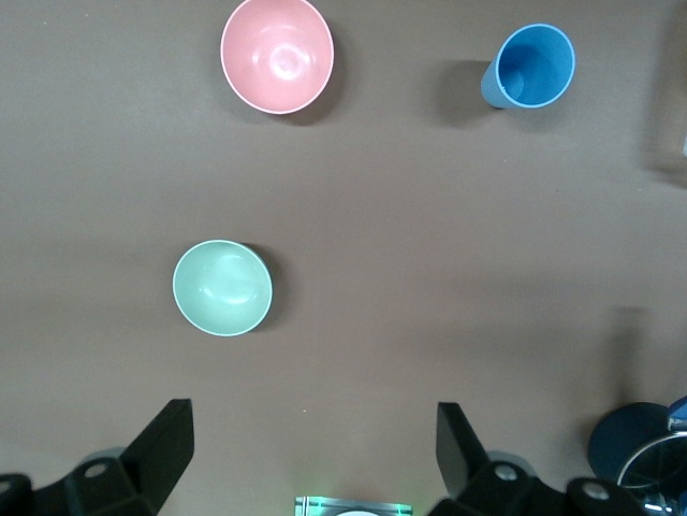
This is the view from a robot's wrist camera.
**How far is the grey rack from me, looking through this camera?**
I can't answer that: there isn't a grey rack in the photo.

**Which one is less deep in the scene, the pale green bowl or the point at (520, 491)?**
The closer one is the point at (520, 491).

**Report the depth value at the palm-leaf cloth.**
I can't find the palm-leaf cloth in this picture.

